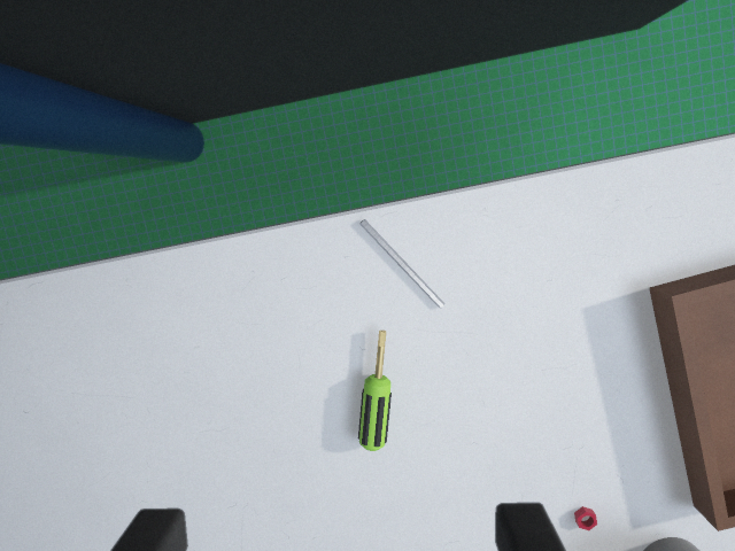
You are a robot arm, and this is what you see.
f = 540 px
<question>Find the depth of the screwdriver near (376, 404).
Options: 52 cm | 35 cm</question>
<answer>35 cm</answer>
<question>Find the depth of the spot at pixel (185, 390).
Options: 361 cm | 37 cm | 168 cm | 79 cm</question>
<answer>37 cm</answer>
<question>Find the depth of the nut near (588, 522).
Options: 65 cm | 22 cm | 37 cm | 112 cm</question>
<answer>37 cm</answer>
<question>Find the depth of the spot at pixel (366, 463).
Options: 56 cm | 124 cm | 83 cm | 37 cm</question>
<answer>37 cm</answer>
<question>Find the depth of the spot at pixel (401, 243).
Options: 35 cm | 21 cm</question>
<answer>35 cm</answer>
